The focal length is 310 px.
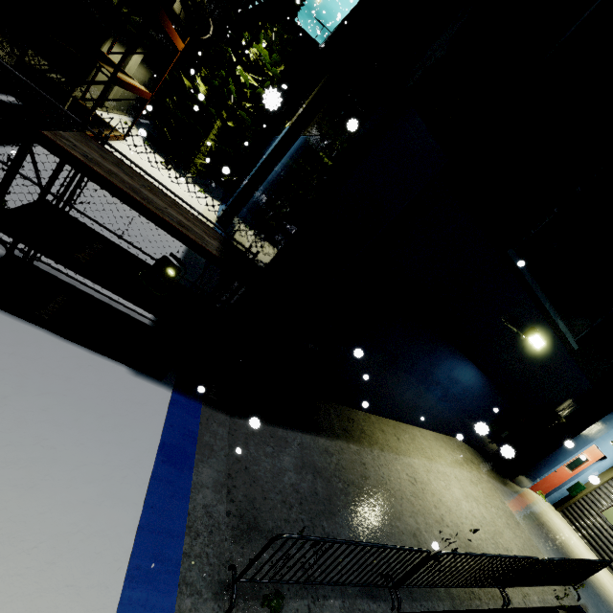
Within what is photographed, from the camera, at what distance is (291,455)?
16.3ft

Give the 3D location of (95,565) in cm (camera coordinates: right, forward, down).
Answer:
(-177, 256, 217)

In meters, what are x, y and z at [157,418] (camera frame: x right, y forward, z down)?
(-1.96, 4.04, 1.47)

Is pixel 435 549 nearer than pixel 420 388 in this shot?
Yes

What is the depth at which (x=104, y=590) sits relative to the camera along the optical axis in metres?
2.49

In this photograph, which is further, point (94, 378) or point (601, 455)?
point (601, 455)

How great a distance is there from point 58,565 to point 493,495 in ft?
26.5

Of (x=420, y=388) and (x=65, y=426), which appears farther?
(x=420, y=388)

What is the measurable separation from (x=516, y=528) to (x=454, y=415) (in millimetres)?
2440

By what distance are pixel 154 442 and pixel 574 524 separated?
14412mm

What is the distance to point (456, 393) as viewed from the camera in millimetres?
7512

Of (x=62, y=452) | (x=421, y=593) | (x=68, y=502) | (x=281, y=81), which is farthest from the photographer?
(x=281, y=81)

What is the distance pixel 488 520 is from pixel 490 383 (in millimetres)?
2931

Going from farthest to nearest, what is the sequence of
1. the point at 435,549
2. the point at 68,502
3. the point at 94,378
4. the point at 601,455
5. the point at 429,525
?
the point at 601,455 → the point at 429,525 → the point at 435,549 → the point at 94,378 → the point at 68,502

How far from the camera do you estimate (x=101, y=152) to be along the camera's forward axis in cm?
369

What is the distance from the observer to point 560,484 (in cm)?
1074

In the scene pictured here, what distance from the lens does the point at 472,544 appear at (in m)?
5.37

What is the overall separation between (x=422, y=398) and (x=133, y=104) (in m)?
21.6

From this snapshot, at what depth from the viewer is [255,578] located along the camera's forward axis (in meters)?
3.30

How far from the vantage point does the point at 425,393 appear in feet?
23.9

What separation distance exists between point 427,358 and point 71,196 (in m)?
6.95

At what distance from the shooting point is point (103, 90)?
870 centimetres

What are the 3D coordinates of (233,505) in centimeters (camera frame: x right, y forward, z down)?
(-92, 383, 248)
